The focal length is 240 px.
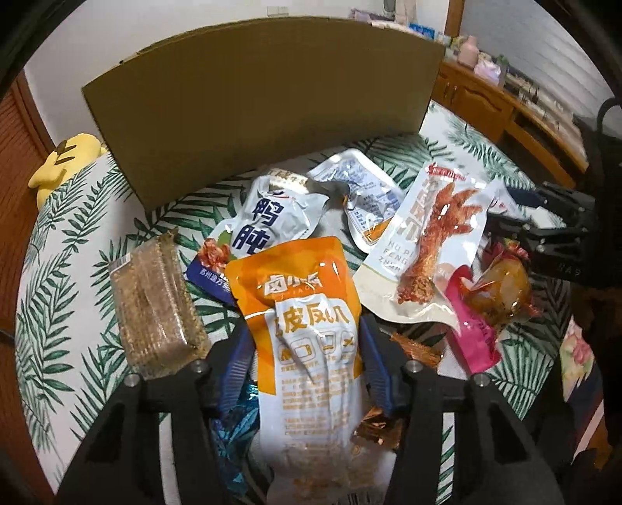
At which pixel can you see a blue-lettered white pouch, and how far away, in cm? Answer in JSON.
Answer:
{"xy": [268, 218], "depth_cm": 13.5}

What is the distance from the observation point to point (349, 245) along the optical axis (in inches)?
6.03

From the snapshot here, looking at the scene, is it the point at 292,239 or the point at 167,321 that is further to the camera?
the point at 292,239

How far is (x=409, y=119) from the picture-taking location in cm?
21.7

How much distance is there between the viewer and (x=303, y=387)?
0.319ft

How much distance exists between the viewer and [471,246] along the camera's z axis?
5.40 inches

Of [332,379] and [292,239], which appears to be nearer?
[332,379]

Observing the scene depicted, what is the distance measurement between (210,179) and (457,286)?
0.193 metres

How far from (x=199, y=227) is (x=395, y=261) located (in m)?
0.135

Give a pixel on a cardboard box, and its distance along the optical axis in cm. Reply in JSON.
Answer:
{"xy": [264, 105], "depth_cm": 14.3}

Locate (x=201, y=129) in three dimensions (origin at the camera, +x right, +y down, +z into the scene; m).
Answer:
(-0.074, -0.089, 0.136)

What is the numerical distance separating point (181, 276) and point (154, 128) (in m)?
0.100

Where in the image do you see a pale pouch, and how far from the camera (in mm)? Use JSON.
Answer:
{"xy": [358, 194], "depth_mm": 158}

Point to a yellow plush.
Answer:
(66,159)

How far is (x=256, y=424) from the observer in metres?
0.093

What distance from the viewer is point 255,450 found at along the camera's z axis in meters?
0.090

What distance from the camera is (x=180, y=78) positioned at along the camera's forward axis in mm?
96

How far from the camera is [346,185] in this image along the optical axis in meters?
0.159

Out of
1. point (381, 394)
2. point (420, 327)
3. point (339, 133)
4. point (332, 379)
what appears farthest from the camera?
point (339, 133)

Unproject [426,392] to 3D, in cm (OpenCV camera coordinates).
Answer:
(3.8, 4.3, 6.1)

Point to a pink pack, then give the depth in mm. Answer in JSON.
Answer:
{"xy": [474, 334], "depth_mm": 108}

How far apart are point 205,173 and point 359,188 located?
11.9 centimetres
